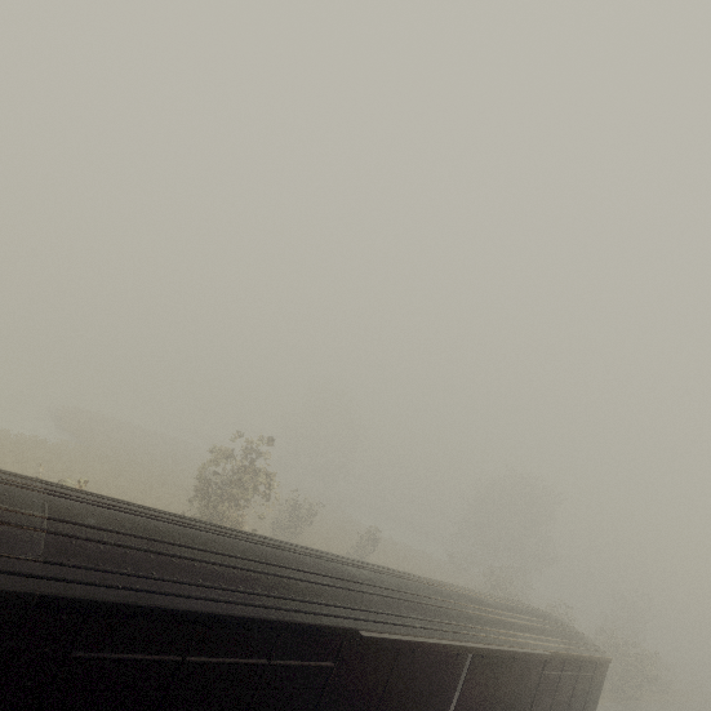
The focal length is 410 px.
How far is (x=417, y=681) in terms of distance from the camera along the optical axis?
7.81m

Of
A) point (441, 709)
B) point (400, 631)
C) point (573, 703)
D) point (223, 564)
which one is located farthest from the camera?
point (573, 703)

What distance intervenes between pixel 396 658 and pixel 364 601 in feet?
3.46

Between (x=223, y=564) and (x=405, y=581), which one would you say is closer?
(x=223, y=564)

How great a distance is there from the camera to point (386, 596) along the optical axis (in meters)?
8.47

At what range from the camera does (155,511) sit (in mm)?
7303

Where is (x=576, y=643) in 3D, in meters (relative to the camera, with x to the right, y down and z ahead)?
(7.05, 9.29, 13.47)

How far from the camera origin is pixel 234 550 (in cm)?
684

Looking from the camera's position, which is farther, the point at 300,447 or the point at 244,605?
the point at 300,447

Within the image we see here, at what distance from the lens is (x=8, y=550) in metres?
4.11

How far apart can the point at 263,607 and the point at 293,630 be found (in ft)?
1.89

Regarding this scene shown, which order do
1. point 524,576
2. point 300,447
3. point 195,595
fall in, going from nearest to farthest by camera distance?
point 195,595 < point 524,576 < point 300,447

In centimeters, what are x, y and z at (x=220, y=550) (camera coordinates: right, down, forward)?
(-222, 320, 655)

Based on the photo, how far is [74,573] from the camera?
171 inches

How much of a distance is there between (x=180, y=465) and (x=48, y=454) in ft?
49.5

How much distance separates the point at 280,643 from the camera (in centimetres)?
578

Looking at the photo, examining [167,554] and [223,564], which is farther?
[223,564]

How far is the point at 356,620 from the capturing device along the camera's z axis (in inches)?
272
